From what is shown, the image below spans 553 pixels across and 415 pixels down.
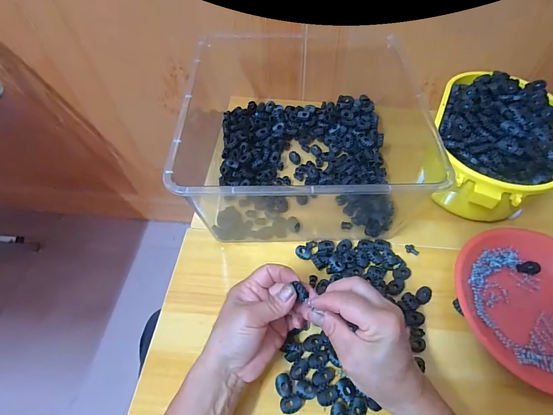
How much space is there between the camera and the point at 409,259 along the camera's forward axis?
426 millimetres

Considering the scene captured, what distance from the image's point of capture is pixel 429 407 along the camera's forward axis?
0.257 meters

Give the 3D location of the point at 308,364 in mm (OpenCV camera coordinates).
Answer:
(36, 172, 352)

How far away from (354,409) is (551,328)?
0.257 meters

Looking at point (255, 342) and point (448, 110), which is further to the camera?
point (448, 110)

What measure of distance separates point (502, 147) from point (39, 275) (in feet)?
3.906

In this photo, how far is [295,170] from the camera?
511 millimetres

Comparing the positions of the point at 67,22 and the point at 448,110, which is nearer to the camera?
the point at 448,110

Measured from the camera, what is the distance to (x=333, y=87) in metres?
0.581

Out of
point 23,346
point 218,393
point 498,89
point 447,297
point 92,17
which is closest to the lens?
point 218,393

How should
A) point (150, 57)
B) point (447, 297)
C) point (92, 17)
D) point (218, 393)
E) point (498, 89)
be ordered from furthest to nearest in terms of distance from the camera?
1. point (150, 57)
2. point (92, 17)
3. point (498, 89)
4. point (447, 297)
5. point (218, 393)

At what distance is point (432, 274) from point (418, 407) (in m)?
0.195

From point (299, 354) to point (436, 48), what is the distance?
51.5 centimetres

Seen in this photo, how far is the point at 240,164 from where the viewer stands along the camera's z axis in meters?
0.496

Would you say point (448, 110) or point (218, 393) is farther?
point (448, 110)

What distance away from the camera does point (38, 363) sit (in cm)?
88.0

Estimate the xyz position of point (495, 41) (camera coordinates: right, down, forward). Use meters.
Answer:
(0.356, -0.269, 0.500)

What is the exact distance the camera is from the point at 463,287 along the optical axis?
37.9 cm

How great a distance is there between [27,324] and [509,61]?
1.285 meters

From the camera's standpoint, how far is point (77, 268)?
1033mm

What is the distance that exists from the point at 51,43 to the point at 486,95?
0.711 metres

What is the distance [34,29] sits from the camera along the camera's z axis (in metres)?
0.568

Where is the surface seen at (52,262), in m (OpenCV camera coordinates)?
(-0.676, 0.167, 1.027)
